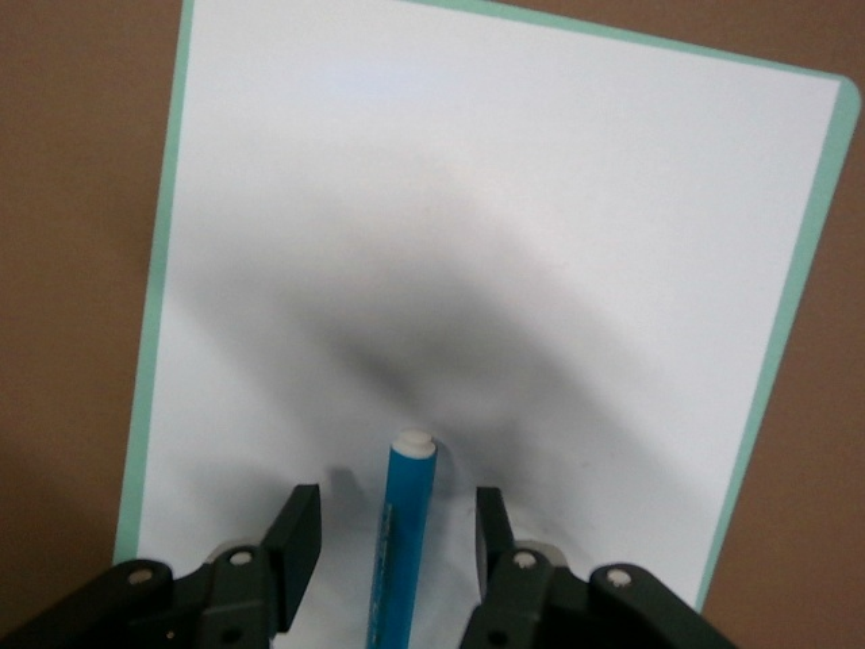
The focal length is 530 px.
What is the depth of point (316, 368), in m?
0.185
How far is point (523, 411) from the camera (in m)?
0.185
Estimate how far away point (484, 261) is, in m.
0.178
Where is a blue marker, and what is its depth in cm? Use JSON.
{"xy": [403, 541], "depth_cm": 17.9}
